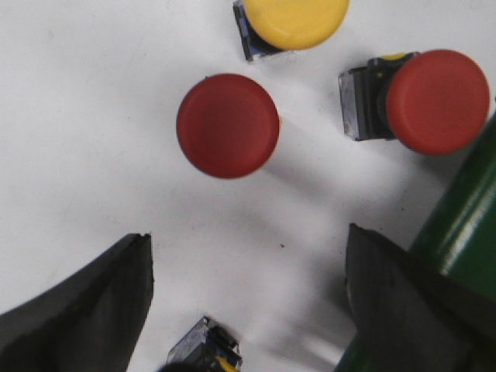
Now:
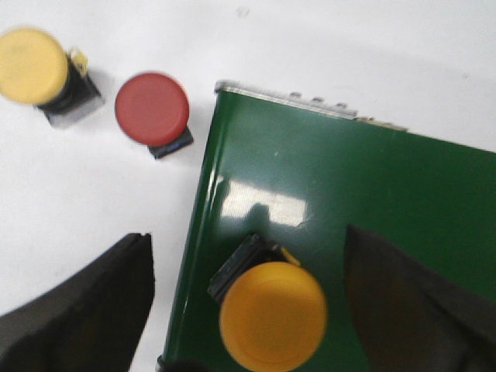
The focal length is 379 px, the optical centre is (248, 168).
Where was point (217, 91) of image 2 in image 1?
out of view
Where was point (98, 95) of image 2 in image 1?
hidden
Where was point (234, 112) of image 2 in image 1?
out of view
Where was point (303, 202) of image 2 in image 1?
out of view
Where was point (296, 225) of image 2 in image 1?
out of view
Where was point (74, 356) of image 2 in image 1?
on the gripper
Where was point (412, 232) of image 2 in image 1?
out of view
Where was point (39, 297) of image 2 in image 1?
on the gripper
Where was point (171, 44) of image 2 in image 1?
out of view
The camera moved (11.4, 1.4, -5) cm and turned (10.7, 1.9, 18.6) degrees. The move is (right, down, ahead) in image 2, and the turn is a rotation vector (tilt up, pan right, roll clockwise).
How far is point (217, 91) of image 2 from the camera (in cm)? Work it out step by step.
Match in image 1: out of view, so can't triangulate
Depth by eye ≈ 20.9 cm
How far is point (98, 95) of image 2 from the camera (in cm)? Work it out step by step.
Match in image 1: hidden, so can't triangulate
Depth by eye ≈ 26.0 cm
